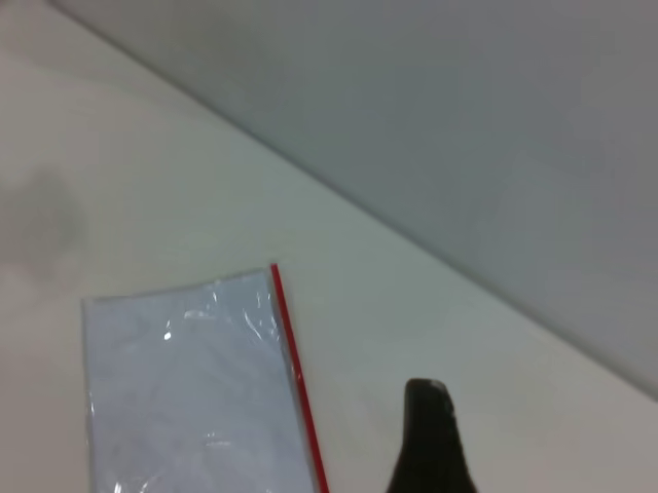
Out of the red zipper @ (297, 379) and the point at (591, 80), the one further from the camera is the red zipper @ (297, 379).
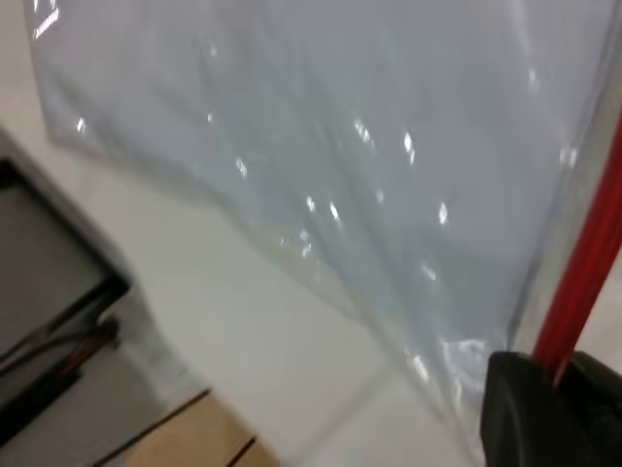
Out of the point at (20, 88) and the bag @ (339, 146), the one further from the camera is the point at (20, 88).
